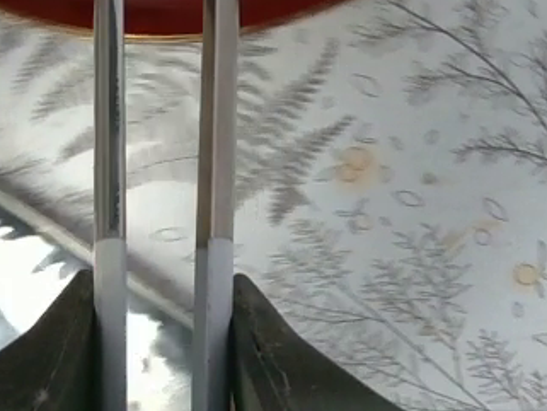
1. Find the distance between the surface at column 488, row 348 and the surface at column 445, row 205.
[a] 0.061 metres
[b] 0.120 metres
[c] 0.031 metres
a
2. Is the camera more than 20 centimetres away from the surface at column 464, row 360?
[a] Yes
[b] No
a
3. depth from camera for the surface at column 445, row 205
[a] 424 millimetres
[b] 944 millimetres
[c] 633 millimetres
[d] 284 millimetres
d
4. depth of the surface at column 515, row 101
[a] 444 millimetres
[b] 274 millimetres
b
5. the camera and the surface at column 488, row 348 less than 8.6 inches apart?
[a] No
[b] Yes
a
